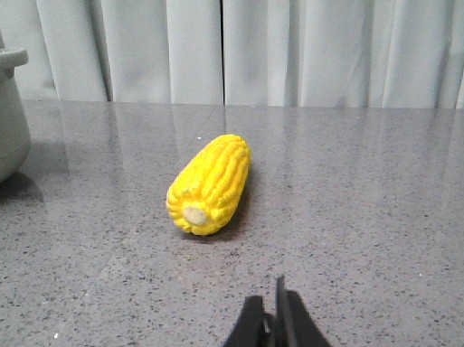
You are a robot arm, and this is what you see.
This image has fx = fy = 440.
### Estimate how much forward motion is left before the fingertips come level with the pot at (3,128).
approximately 276 millimeters

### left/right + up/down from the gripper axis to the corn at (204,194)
47 millimeters left; 32 millimeters down

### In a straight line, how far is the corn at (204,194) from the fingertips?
approximately 208 millimeters

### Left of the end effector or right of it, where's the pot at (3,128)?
left

